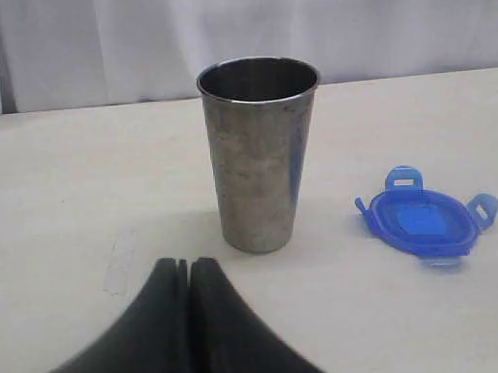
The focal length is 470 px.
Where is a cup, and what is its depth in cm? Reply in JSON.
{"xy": [257, 130], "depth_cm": 32.2}
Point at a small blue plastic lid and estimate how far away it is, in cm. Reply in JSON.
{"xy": [421, 221], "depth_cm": 41.4}
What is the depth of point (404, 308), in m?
0.34
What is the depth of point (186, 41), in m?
0.64
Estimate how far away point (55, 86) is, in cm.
66.7
